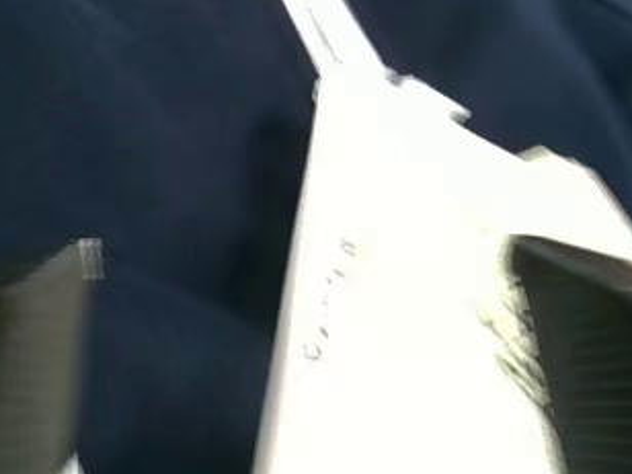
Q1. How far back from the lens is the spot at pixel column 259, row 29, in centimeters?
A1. Roughly 17.3 centimeters.

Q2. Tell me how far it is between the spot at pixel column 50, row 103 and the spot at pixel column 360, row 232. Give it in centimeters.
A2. About 5.6 centimeters.

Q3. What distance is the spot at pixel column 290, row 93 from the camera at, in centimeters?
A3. 16.8 centimeters.

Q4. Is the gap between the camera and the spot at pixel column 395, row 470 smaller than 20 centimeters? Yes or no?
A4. Yes.

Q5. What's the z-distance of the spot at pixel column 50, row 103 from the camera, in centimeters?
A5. Close to 13.3 centimeters.

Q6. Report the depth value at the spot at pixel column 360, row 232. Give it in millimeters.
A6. 135 millimeters from the camera.

